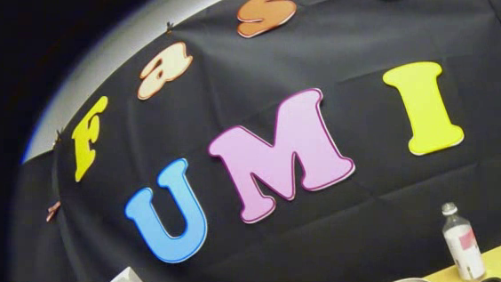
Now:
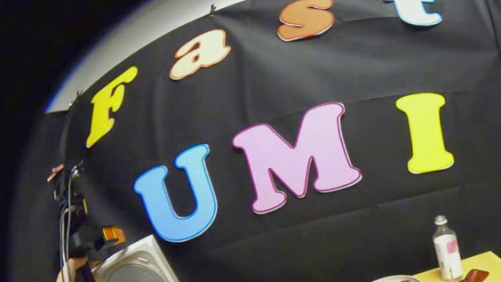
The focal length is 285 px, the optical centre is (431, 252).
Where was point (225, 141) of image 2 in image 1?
[201, 151]
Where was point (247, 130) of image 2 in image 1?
[221, 136]
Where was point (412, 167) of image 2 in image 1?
[414, 148]
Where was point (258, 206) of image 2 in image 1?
[246, 216]
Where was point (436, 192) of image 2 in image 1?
[447, 174]
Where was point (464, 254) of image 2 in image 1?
[484, 247]
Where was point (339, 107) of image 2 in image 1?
[316, 93]
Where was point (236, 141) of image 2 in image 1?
[212, 149]
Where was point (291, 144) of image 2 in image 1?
[270, 142]
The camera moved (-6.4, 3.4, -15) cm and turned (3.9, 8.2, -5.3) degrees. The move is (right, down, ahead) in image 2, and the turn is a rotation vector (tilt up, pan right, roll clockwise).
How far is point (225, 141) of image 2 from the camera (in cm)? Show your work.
In image 1: (201, 151)
Lens distortion: too large to triangulate
Depth by eye ≈ 65.2 cm
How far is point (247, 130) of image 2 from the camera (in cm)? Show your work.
In image 1: (221, 136)
Lens distortion: too large to triangulate
Depth by eye ≈ 67.0 cm
